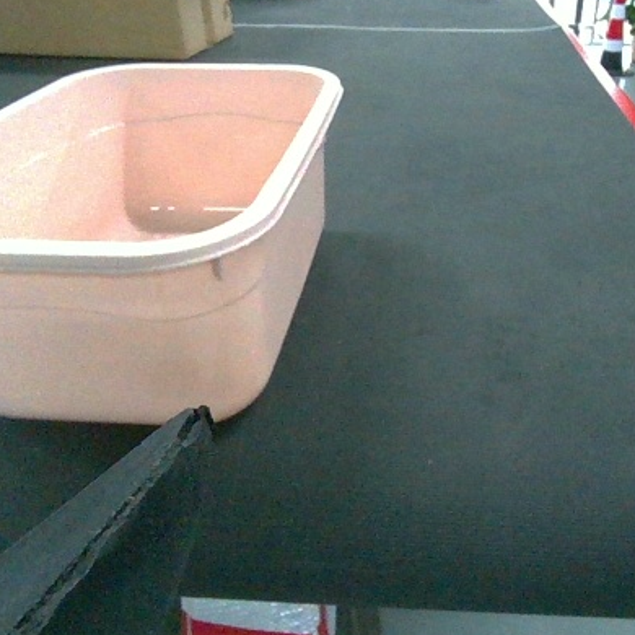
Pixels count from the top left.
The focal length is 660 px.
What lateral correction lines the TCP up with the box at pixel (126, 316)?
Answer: Roughly 15.8 centimetres to the left.
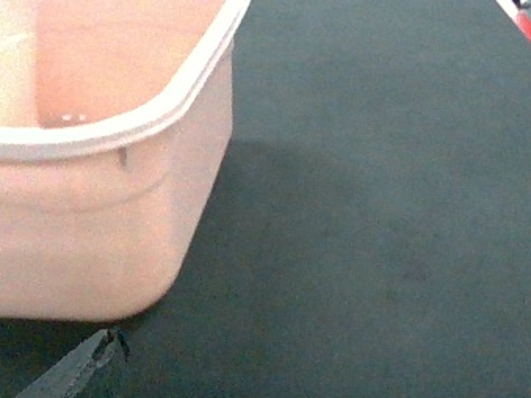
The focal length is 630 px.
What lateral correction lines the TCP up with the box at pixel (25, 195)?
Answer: Roughly 16.0 centimetres to the left.
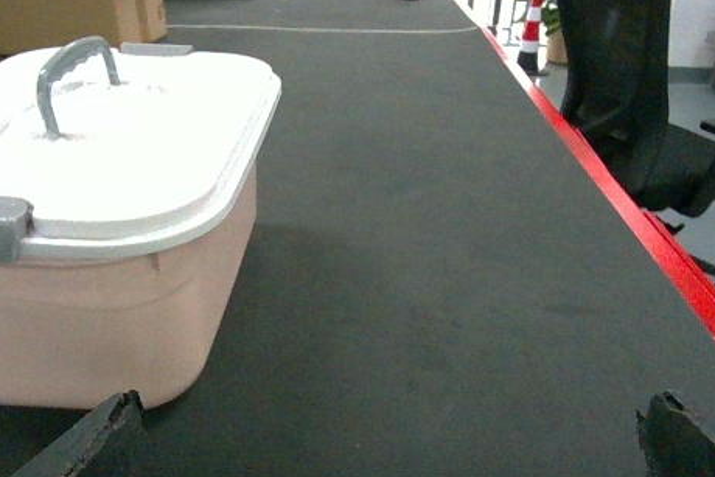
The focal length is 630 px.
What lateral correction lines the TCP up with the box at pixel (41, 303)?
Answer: Roughly 16.7 centimetres to the left.
